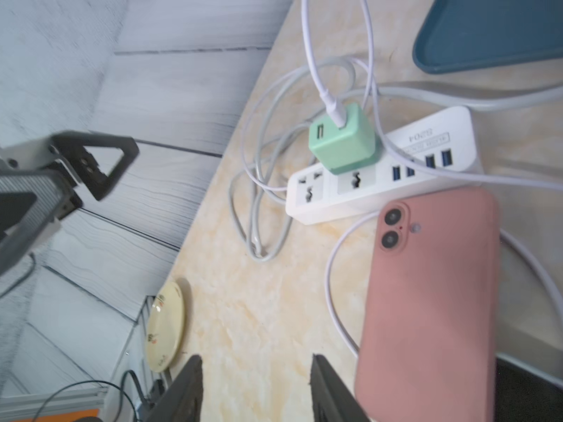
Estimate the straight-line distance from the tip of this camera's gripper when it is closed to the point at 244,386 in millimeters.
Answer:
218

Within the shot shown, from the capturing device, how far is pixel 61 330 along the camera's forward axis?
1.607 feet

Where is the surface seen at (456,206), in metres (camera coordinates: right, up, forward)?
(0.115, 0.002, 0.171)

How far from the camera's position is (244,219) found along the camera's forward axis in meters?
0.359

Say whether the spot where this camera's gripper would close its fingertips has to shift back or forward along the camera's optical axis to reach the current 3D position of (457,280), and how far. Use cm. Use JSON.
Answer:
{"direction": "forward", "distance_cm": 6.4}

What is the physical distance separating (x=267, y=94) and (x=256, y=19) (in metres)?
0.165

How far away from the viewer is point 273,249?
0.290 metres

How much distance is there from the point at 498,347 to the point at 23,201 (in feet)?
0.973

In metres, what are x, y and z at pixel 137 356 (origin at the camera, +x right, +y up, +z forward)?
(-0.315, -0.296, 0.474)

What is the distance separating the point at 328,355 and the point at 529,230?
0.528 feet

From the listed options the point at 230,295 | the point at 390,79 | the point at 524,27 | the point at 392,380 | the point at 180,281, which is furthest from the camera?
the point at 180,281

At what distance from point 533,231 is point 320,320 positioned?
157 mm

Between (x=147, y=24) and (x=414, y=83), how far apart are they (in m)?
0.461

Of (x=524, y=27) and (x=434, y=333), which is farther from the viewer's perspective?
(x=524, y=27)

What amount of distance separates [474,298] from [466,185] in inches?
2.78

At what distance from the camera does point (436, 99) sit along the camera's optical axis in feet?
0.689

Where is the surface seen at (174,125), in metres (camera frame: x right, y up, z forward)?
(-0.219, 0.160, 0.468)

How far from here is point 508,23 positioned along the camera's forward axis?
7.58 inches

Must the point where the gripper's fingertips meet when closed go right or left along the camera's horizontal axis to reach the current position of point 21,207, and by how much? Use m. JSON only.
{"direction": "left", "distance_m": 0.153}

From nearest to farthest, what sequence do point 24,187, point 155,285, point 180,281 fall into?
point 24,187 → point 180,281 → point 155,285

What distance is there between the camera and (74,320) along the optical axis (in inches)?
19.40

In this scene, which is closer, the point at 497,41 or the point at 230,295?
the point at 497,41

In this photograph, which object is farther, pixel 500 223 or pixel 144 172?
pixel 144 172

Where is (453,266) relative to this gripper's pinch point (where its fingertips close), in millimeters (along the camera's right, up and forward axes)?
(116, 22, 67)

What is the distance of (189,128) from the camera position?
47.9cm

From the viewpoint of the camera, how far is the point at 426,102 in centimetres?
22.0

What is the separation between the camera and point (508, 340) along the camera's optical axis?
147 millimetres
